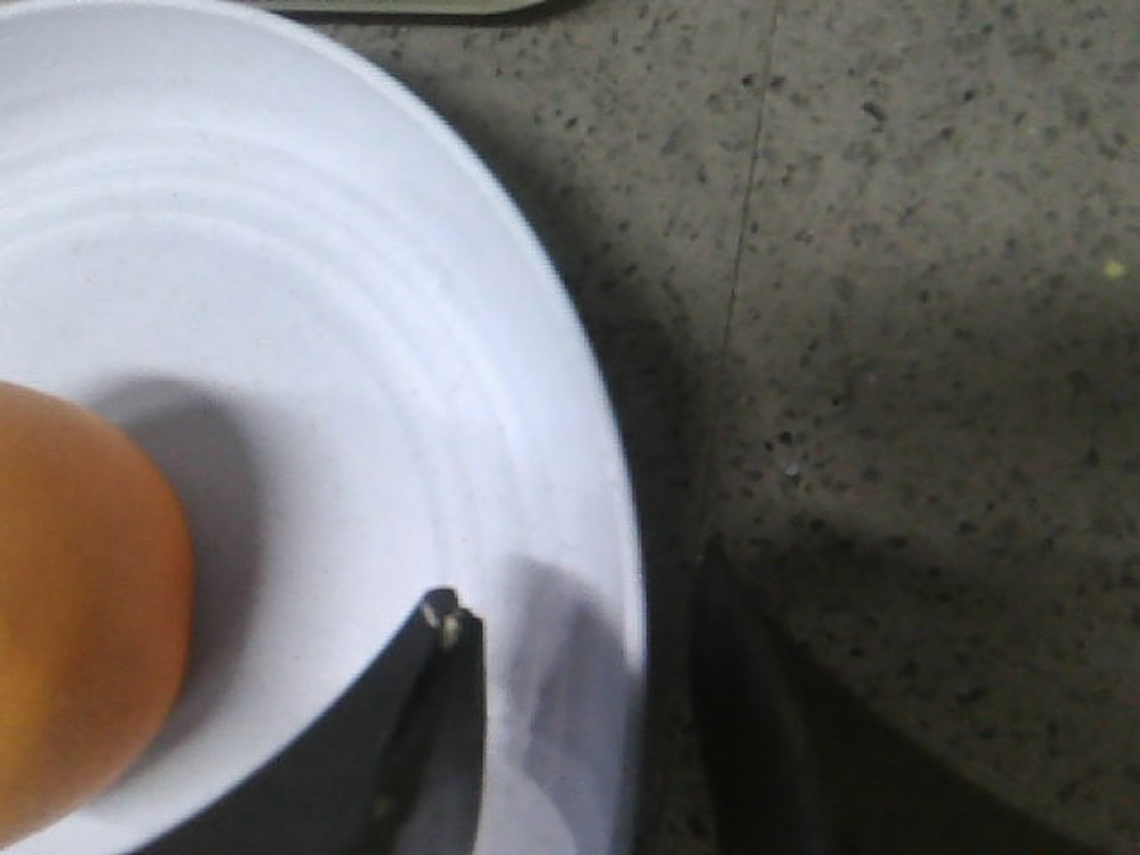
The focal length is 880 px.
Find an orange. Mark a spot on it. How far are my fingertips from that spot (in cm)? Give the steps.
Where the fingertips would meet: at (586, 647), depth: about 11.7 cm
Orange: at (97, 569), depth: about 12.3 cm
Forward = object depth - fingertip depth = 12.3 - 11.7 = 0.6 cm
Right of the fingertips: about -6.8 cm
Down from the fingertips: about -0.9 cm
Total distance = sqrt(forward^2 + right^2 + down^2) = sqrt(0.6^2 + (-6.8)^2 + (-0.9)^2) = 6.9 cm
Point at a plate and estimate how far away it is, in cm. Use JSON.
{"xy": [262, 262], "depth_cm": 16.5}
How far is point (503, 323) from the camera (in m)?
0.133
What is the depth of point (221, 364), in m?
0.167
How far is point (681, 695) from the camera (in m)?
0.137
